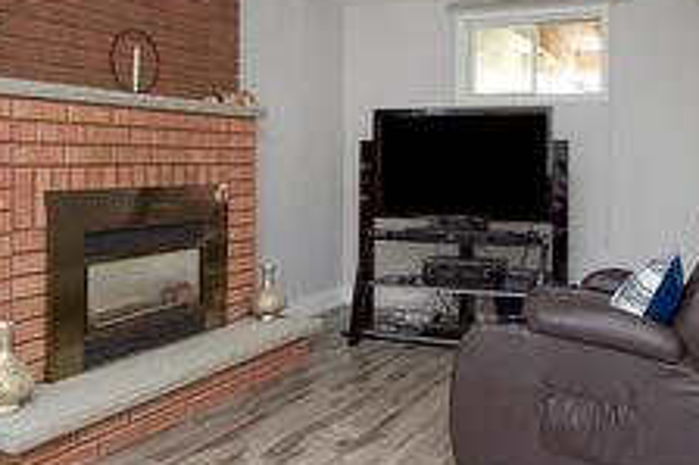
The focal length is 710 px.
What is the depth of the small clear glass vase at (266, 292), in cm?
383.8
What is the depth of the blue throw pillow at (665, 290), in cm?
223.4
